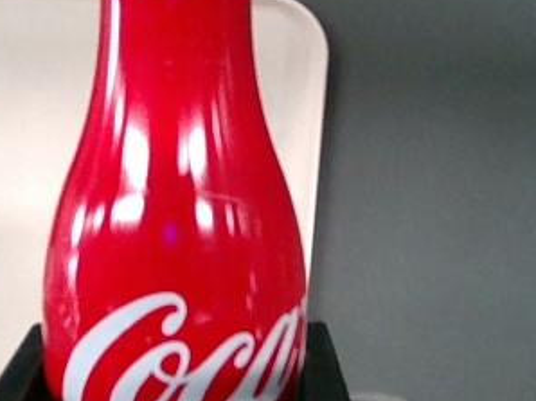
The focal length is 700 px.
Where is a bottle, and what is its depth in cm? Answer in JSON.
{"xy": [175, 263], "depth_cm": 10.7}
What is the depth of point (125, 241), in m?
0.109
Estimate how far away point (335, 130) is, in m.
0.391
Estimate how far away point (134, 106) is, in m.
0.110
